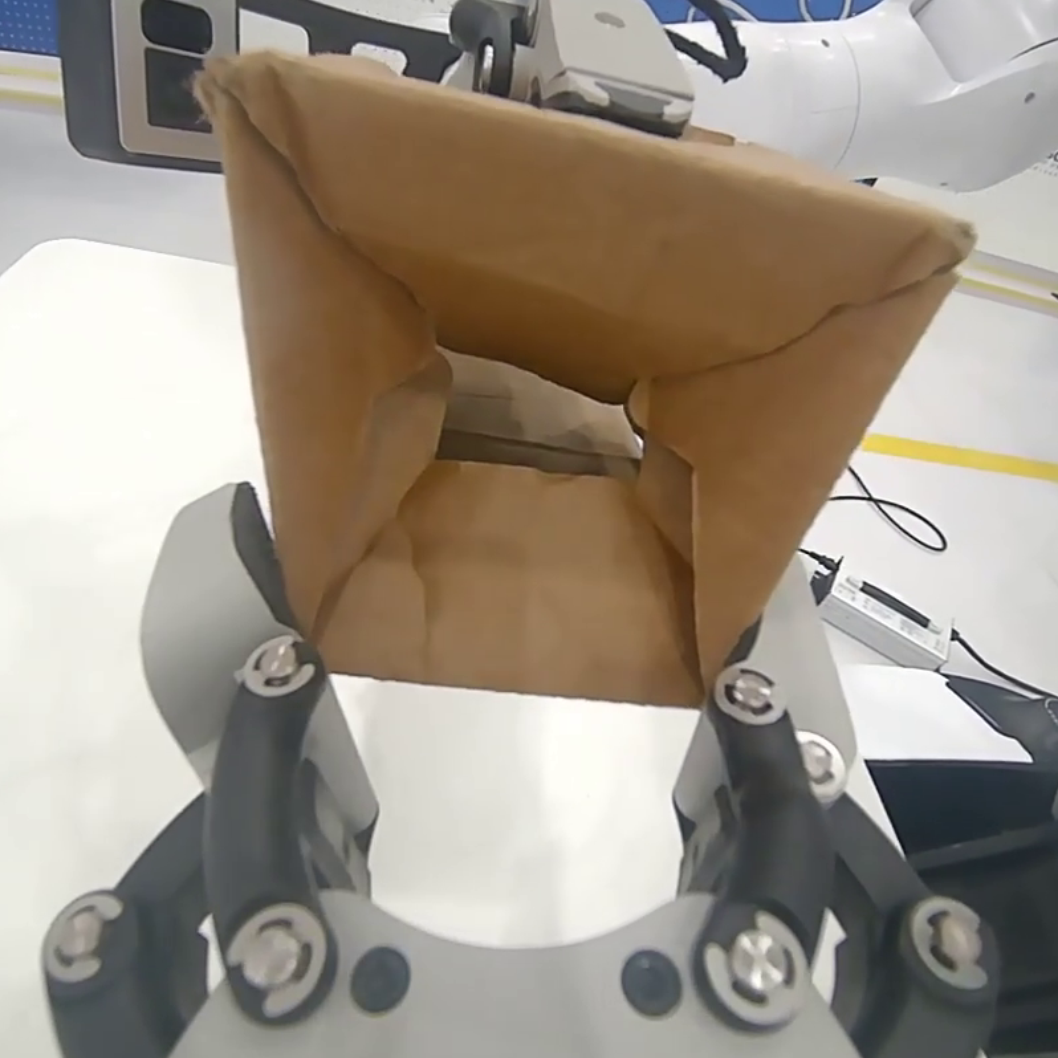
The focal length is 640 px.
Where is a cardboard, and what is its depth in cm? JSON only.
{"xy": [468, 515], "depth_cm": 10.4}
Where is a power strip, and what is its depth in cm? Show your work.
Location: (857, 607)
Opposite edges: (827, 594), (948, 656)
Size in pixels = sqrt((948 - 827)^2 + (656 - 594)^2) = 136 px
Real size ≈ 25.0 cm
Distance = focal length * real size / size in pixels = 640 * 25.0 / 136 = 117.6 cm
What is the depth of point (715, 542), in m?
0.10
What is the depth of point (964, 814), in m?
0.66
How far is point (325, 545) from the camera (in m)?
0.09
